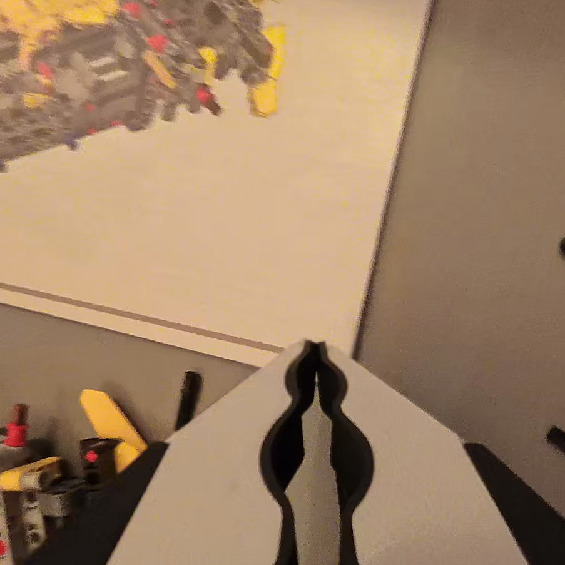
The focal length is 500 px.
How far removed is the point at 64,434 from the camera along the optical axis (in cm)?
20.1

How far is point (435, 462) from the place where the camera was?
0.274 ft

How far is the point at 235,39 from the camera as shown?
192 mm

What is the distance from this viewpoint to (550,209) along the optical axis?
0.523 feet

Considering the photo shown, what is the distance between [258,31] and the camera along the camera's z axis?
7.49 inches

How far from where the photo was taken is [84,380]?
20.1 centimetres

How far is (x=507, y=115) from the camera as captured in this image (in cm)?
16.7

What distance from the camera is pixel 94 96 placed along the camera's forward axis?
206 millimetres

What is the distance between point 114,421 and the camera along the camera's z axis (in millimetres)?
187
